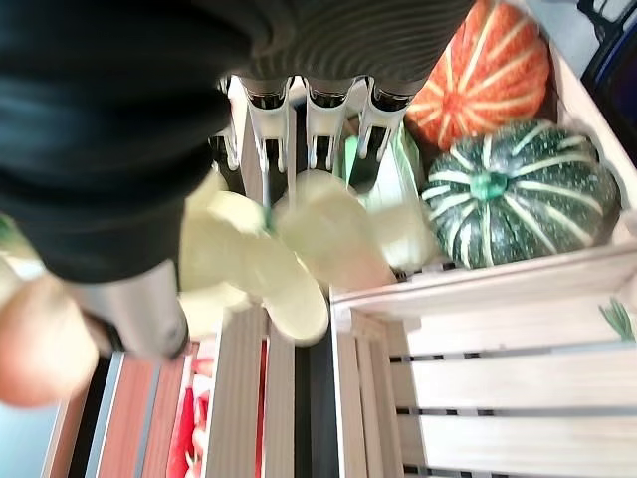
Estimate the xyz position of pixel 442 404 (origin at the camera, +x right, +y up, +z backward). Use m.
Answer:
(0.200, -0.210, -0.456)

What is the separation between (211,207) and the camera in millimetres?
151

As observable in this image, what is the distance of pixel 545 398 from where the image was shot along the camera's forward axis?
39.5 cm

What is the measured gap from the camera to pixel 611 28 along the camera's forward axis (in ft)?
1.431

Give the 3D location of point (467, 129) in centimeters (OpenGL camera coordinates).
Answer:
(25.3, 19.5, -48.7)

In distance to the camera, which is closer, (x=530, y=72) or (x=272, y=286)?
(x=272, y=286)

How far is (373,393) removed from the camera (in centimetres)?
48.8

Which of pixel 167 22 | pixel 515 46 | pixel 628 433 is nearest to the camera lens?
pixel 167 22

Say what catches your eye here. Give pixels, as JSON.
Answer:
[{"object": "pale wooden crate", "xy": [479, 299]}]

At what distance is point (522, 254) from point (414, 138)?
0.268 m

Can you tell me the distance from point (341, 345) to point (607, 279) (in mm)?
310

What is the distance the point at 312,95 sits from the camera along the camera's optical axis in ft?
0.449

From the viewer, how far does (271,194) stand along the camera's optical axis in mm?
189

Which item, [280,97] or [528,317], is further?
[528,317]

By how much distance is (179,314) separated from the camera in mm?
91

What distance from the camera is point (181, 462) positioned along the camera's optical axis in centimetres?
49.0

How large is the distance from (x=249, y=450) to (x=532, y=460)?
1.105 ft

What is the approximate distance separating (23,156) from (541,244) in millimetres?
452
